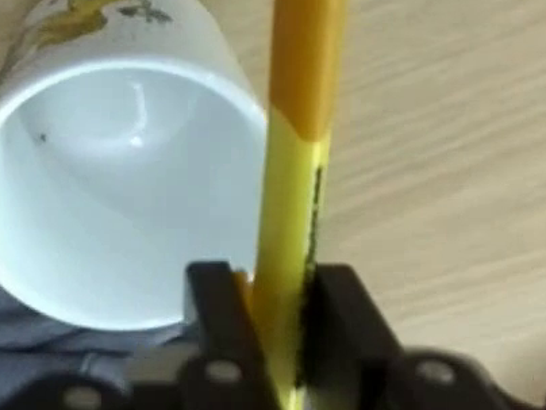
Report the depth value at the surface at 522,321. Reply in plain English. Seen from the camera, the surface at 522,321 lies at a depth of 45.3 centimetres.
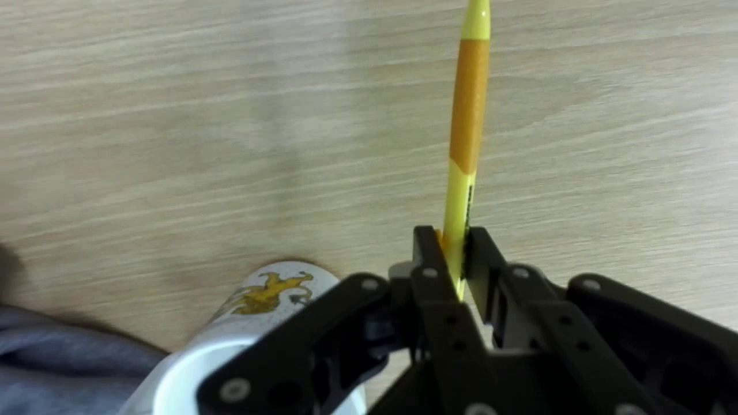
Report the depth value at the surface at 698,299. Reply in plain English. Seen from the camera, the surface at 698,299 lies at a depth of 26.5 centimetres.
